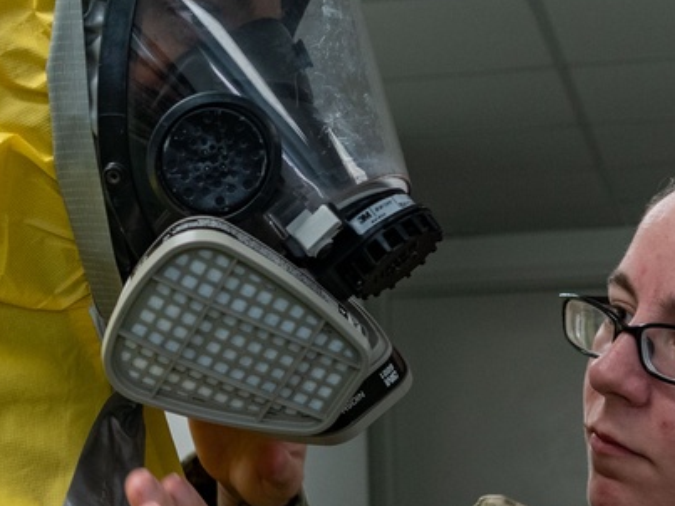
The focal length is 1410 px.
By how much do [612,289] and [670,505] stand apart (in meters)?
0.21

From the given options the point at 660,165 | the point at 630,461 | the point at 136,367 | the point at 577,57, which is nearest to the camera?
the point at 136,367

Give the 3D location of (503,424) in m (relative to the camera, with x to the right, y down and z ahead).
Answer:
(0.75, 0.78, 6.38)

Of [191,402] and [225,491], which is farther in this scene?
[225,491]

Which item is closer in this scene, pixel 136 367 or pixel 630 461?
pixel 136 367

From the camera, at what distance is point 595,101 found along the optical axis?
4286 millimetres

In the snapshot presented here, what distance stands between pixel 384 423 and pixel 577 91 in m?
2.55

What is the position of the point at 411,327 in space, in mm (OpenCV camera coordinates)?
(344, 351, 6600)

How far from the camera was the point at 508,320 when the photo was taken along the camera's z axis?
21.3ft

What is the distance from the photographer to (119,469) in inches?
36.0

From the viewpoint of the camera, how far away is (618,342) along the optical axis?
49.8 inches

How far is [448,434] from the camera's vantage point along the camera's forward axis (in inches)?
253

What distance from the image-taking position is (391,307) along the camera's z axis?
6611 millimetres

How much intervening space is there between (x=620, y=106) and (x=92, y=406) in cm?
362

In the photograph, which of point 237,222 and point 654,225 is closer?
point 237,222

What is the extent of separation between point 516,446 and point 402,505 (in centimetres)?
58

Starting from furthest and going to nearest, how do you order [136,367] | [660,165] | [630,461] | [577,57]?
[660,165], [577,57], [630,461], [136,367]

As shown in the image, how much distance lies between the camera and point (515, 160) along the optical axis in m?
5.02

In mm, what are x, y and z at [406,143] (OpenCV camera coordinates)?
(224, -357, 4662)

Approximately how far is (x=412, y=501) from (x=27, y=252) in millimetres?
5667

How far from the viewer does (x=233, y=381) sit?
2.72 ft

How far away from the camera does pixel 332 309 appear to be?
2.68 ft

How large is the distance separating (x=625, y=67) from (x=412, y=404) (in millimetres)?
2845
